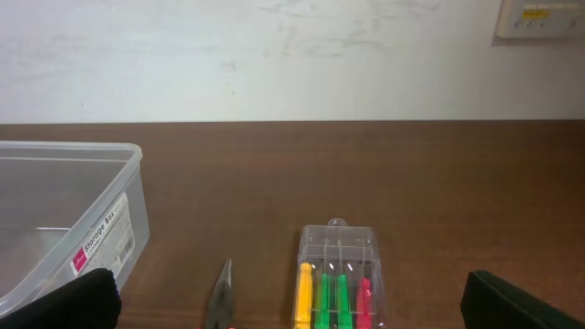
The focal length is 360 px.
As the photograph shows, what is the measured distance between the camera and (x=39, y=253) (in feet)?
1.138

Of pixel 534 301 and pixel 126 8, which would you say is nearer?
pixel 534 301

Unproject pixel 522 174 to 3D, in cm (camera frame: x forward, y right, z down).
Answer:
(47.6, 30.5, 1.3)

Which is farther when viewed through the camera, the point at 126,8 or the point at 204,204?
the point at 126,8

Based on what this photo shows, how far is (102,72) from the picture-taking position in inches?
23.12

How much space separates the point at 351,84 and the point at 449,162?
0.200 m

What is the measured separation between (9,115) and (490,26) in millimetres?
823

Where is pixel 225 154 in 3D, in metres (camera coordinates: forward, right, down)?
(0.526, -0.098, -0.015)

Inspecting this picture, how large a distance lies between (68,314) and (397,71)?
0.585m

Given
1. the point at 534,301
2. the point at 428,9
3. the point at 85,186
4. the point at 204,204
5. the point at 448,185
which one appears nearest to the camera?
the point at 534,301

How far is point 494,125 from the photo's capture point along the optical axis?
612 millimetres

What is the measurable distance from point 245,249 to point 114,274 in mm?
117

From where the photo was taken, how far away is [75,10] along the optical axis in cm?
53.8

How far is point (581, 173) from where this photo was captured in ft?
1.572

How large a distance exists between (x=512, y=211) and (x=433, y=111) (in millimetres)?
258

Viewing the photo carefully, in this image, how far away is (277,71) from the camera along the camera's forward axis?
58.6cm

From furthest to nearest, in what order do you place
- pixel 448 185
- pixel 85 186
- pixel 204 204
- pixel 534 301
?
pixel 448 185 → pixel 204 204 → pixel 85 186 → pixel 534 301

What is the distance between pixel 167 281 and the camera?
0.319 metres

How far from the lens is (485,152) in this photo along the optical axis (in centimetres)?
52.9

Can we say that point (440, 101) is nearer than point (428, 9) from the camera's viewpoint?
No

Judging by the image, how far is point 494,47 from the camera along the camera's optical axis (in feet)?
1.848

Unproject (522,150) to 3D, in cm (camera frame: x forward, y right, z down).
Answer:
(53.6, 34.3, -2.2)

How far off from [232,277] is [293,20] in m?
0.394
